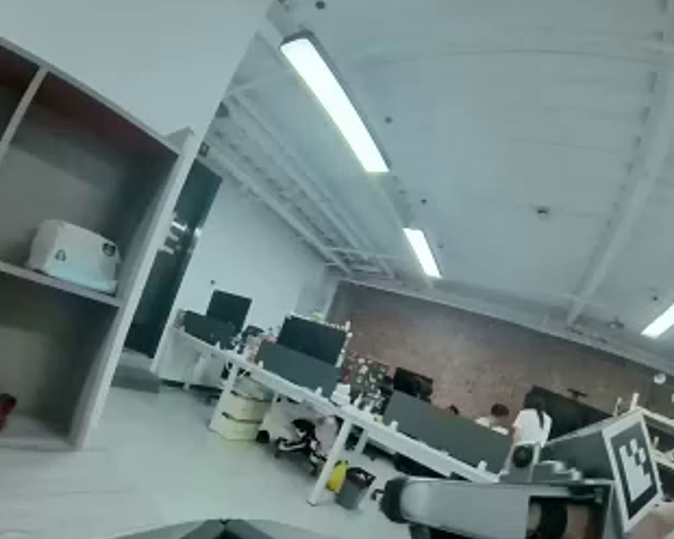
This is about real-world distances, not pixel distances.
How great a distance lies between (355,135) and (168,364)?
3112 millimetres

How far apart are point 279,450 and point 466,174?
10.164 feet

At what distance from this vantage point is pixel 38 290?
1.372 feet

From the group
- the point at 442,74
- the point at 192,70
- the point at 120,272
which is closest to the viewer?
the point at 120,272

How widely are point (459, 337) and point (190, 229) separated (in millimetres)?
4316

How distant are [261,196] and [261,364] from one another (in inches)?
84.73

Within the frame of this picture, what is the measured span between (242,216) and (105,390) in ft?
12.18

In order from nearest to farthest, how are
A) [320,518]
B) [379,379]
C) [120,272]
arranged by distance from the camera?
[120,272] → [320,518] → [379,379]

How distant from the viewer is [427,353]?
5.38 meters

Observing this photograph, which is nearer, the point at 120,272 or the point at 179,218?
the point at 120,272

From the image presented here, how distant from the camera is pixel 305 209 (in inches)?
176.79

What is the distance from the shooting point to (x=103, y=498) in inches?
11.97

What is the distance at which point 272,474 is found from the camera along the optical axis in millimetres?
2326

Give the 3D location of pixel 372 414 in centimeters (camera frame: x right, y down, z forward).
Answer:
(30.6, 104.7, 233.2)

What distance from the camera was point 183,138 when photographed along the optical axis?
535 millimetres

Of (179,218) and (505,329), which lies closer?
(179,218)

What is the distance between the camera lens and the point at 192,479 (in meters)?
1.68

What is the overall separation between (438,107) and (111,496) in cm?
281.8

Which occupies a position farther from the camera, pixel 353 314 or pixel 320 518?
pixel 353 314

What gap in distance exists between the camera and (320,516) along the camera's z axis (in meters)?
1.94

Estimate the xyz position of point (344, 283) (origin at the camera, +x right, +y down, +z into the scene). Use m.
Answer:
(0.139, 0.244, 5.959)

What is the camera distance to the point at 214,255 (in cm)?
376.4

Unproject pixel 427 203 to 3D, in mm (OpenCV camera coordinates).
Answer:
(966, -712, 3702)
